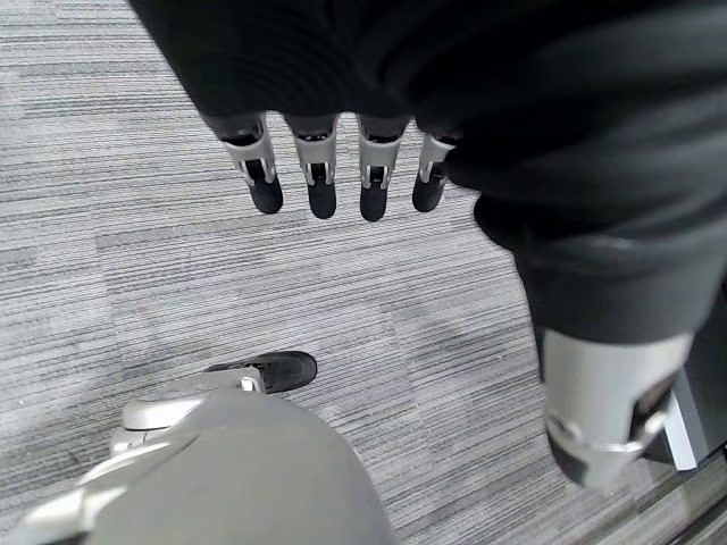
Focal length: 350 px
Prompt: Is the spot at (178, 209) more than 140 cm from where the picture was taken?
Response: no

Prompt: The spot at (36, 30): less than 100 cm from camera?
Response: yes

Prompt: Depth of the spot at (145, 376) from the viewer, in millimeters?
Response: The camera is 548 mm from the spot at (145, 376).

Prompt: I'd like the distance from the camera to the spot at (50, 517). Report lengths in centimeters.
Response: Looks like 11 cm.

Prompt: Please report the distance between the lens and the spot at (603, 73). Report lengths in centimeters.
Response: Roughly 4 cm from the viewpoint.

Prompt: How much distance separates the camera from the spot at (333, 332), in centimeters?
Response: I'd say 65 cm.

